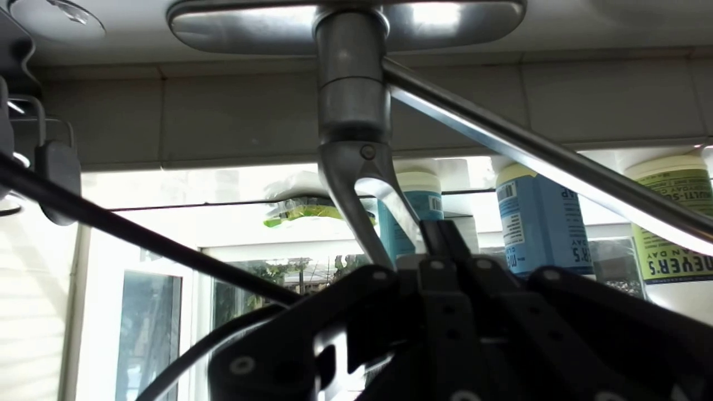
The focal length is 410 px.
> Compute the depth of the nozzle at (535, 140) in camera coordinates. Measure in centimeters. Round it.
It's roughly 24 centimeters from the lens.
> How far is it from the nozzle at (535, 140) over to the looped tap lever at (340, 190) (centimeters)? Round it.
My estimate is 12 centimeters.
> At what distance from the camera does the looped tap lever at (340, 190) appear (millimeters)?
Its depth is about 240 millimeters.
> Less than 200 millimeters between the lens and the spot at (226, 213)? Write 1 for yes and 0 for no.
0
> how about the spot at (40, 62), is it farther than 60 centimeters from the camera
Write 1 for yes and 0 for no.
0
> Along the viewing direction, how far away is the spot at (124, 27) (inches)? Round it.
Depth: 11 inches.
